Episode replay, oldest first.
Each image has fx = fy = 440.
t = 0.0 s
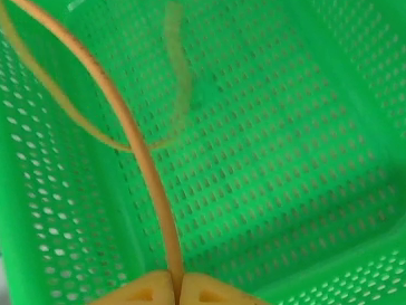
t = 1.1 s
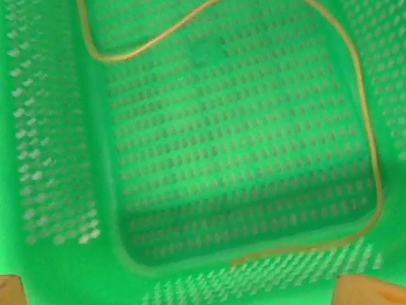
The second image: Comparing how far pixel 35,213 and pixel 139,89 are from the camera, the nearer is pixel 35,213.
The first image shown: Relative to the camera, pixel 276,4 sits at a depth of 32.7 cm.
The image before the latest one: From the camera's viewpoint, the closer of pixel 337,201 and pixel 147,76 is pixel 337,201.
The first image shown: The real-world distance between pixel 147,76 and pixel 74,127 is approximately 7.3 cm.
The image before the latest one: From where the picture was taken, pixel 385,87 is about 25.7 cm away.
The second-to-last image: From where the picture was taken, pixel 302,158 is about 29.8 cm away.
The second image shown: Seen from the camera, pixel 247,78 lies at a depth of 32.2 cm.
